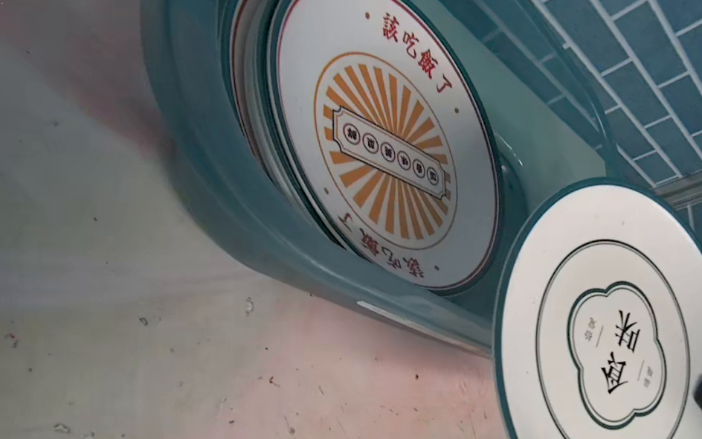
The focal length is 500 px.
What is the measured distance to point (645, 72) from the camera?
53.7 centimetres

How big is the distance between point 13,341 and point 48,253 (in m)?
0.033

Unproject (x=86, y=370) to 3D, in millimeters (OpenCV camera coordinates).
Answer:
(-99, 57, 220)

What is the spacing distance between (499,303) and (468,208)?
0.134 meters

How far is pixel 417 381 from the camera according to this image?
1.047 ft

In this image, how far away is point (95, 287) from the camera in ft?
0.761

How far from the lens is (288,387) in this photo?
0.868 ft

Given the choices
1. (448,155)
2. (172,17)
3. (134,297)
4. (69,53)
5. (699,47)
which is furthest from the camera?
(699,47)

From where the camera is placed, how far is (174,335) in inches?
9.53

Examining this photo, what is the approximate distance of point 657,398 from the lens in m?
0.233

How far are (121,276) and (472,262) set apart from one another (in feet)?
0.618

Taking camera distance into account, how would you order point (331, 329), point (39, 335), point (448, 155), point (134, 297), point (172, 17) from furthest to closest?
1. point (448, 155)
2. point (331, 329)
3. point (134, 297)
4. point (39, 335)
5. point (172, 17)

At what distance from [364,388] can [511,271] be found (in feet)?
0.400

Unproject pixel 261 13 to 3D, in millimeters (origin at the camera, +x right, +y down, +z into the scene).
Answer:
(-38, -89, 281)

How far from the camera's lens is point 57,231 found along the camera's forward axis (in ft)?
0.761

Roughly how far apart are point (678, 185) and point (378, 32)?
2.029 feet

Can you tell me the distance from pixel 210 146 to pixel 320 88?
0.386ft

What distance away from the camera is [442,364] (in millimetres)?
338

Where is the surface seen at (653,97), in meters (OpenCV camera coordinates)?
(0.362, -0.141, 0.568)

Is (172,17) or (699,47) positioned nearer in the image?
(172,17)

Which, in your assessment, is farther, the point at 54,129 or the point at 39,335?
the point at 54,129

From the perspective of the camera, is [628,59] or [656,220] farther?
[628,59]

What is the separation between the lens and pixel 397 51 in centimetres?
34.0
